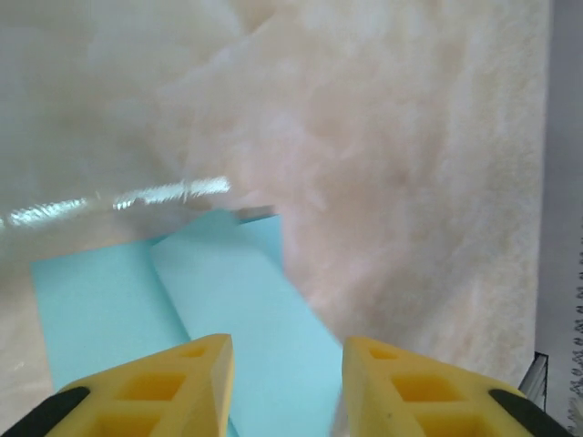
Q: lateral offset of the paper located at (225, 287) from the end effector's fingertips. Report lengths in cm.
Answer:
Left: 2.6 cm.
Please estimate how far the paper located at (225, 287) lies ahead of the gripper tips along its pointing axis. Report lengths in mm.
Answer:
About 54 mm.
